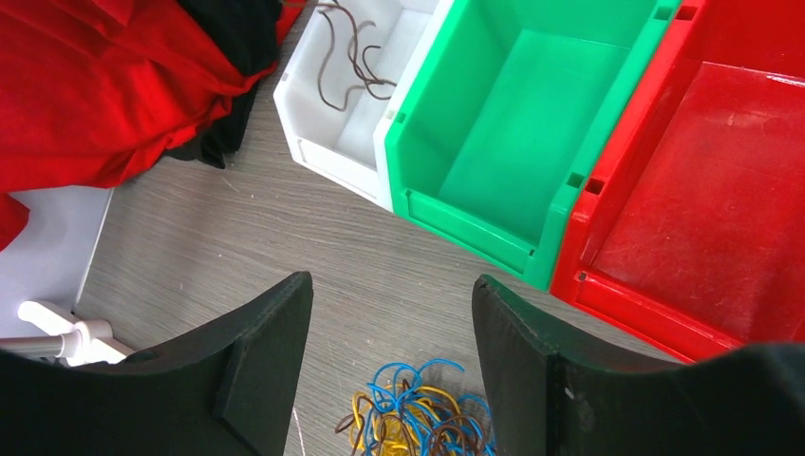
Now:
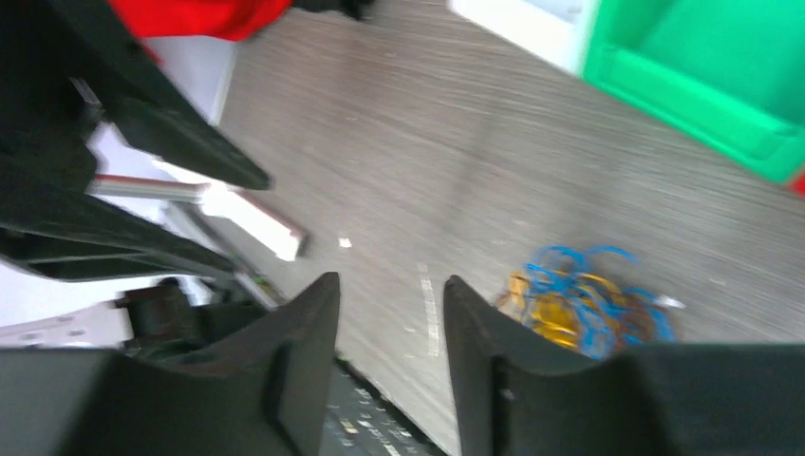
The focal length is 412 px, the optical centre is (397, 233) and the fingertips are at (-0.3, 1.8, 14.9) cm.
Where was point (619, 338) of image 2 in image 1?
[448, 450]
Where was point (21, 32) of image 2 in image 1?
out of view
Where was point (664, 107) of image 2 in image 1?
[456, 235]
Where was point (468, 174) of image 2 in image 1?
[324, 299]
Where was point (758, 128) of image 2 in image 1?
[519, 250]
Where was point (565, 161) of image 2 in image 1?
[399, 280]
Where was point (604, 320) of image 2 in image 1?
[436, 433]
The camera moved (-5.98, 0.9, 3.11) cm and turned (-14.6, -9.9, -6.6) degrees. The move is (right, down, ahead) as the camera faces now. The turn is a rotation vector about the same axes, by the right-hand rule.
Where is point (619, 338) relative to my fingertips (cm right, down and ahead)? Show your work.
Same point in image 1: (448, 450)
Lens distortion: small
Without the rotation = (448, 450) rotated by (14.6, 9.9, 6.6) degrees = (496, 342)
Parallax in x = 496 - 619 = -123 px
Pixels from centre = 496 - 397 = 99 px
Depth = (focal length · move right - pixels from centre · move ahead) / parallax = (412 · (-5.98) - 99 · 3.11) / (-123) = (-2463.76 - 307.89) / (-123) = -2771.65 / (-123) = 22.5 cm
Right of the camera = (x - centre x) · depth / focal length = (619 - 397) · 22.5 / 412 = 12.1 cm
Down from the camera = (y - centre y) · depth / focal length = (338 - 233) · 22.5 / 412 = 5.7 cm
From the fingertips = (right, down, depth) - fingertips = (12.1, 5.7, 22.5) - (-0.3, 1.8, 14.9) = (12.4, 3.9, 7.6) cm
Between the fingers? no
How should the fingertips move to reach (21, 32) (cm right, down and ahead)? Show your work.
Same point in image 1: out of view, so can't triangulate
Depth by eye ≈ 13.8 cm
Right of the camera = (x - centre x) · depth / focal length = (21 - 397) · 13.8 / 412 = -12.6 cm
Down from the camera = (y - centre y) · depth / focal length = (32 - 233) · 13.8 / 412 = -6.7 cm
From the fingertips = (right, down, depth) - fingertips = (-12.6, -6.7, 13.8) - (-0.3, 1.8, 14.9) = (-12.3, -8.5, -1.1) cm
Between the fingers? no
